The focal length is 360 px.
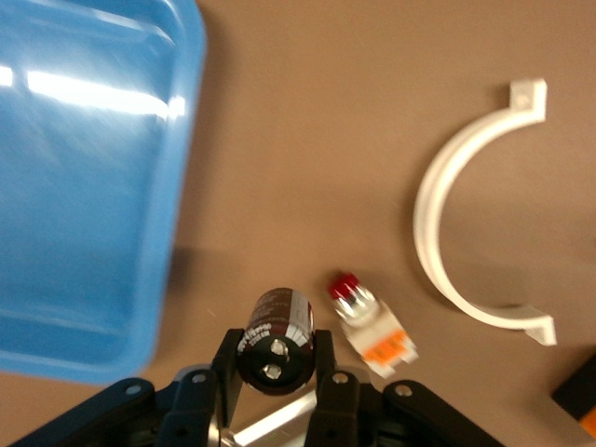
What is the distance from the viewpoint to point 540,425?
322 millimetres

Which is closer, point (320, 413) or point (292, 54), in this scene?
point (320, 413)

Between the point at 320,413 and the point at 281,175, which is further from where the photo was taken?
the point at 281,175

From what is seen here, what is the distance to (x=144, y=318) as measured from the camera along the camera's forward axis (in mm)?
239

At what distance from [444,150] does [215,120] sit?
16.3cm

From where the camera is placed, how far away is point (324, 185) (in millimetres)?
261

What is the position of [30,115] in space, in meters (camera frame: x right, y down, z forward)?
(-0.178, -0.074, 0.235)

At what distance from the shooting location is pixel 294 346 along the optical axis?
0.443 feet

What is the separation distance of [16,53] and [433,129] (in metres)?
0.280

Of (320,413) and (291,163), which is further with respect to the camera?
(291,163)

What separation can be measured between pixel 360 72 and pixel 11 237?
10.54 inches

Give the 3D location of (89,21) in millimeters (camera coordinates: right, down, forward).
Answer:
(-134, -130, 227)

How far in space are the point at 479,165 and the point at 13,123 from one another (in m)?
0.324

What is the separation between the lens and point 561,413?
1.053 feet

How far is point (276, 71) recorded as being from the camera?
24.3cm

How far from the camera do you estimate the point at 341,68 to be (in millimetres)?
246

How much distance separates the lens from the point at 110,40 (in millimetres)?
230
